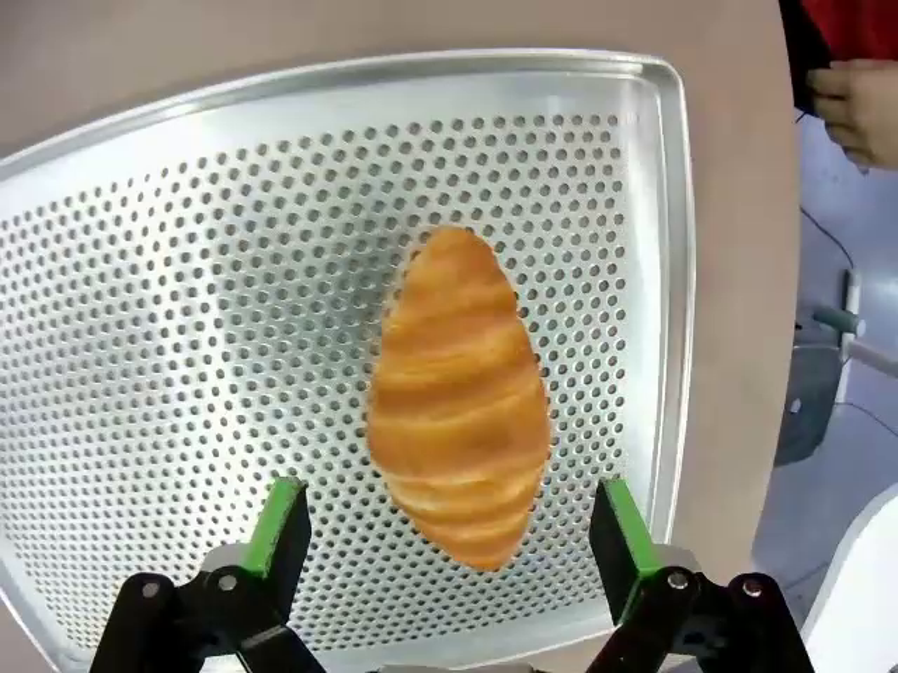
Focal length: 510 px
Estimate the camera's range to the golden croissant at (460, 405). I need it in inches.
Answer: about 6.6in
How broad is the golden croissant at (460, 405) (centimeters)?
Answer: about 6.4cm
